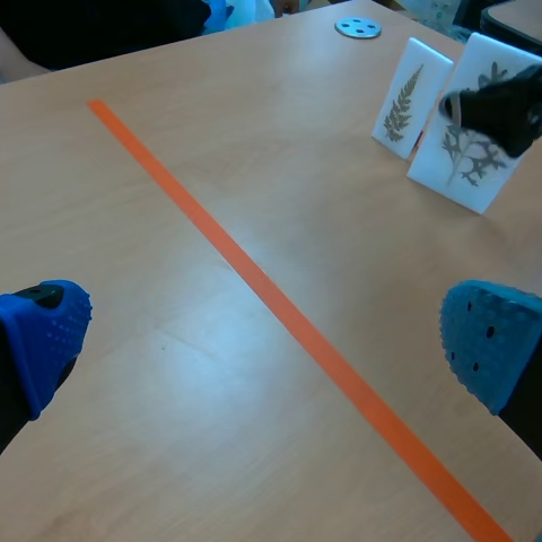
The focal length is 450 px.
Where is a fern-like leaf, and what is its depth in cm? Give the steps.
Location: (407, 90)
Opposite edges: (390, 137), (423, 64)
Apparent size = √((423 − 390)² + (137 − 64)²) = 80 px
Real size ≈ 8.3 cm
Distance = focal length × real size / apparent size = 450 × 8.3 / 80 = 46.7 cm
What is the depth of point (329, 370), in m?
0.334
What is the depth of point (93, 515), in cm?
26.4
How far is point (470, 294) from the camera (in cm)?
9.5
